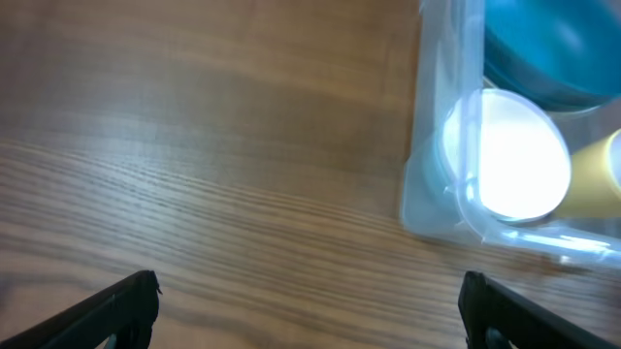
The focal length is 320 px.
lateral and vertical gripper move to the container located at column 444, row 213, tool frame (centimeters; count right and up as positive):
[11.8, -7.9]
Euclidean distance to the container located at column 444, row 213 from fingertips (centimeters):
21.5
